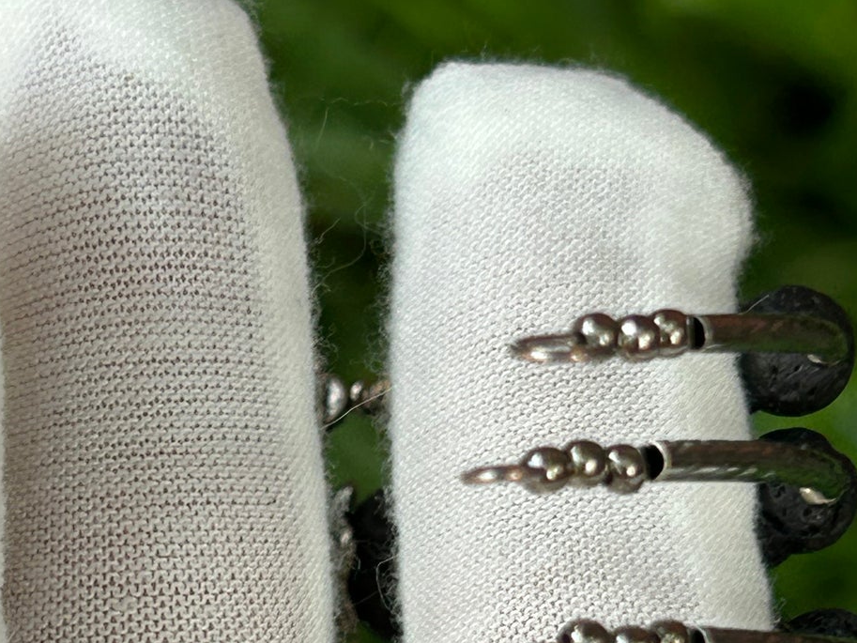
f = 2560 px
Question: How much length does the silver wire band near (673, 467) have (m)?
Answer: It's about 0.019 m long.

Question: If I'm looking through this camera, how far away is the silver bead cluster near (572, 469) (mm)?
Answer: That's 123 mm.

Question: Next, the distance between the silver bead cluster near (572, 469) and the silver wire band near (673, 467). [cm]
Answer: About 0.5 cm, straight-line.

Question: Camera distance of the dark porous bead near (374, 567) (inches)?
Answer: The dark porous bead near (374, 567) sits about 5.6 in away.

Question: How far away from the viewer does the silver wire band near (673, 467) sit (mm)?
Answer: About 124 mm from the camera.

